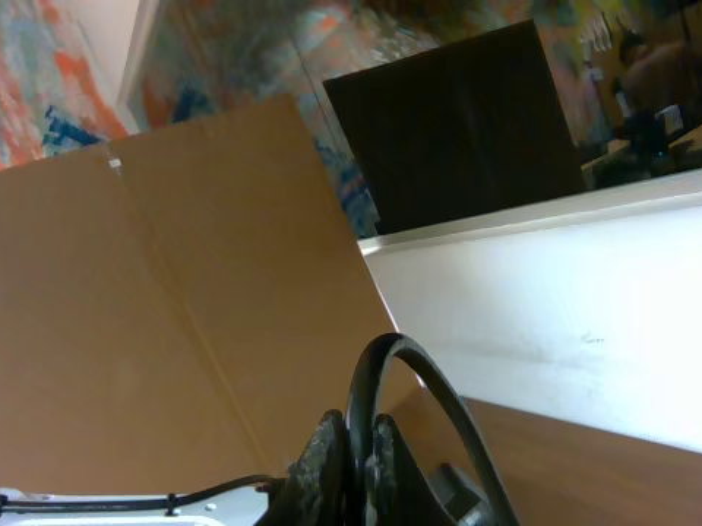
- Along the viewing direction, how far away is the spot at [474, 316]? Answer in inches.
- 36.1 in, roughly.
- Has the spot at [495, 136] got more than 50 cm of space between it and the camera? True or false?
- True.
